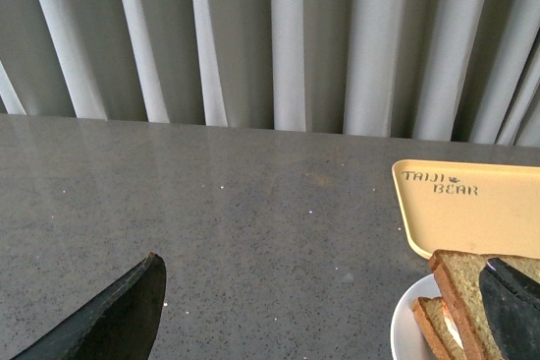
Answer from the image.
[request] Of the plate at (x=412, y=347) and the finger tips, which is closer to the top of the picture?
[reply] the finger tips
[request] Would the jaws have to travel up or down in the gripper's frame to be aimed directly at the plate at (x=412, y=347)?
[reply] down
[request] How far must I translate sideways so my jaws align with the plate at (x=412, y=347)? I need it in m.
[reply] right by 0.097 m
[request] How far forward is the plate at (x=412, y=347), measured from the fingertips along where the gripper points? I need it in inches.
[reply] 5.3 in
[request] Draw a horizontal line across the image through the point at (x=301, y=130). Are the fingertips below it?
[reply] yes
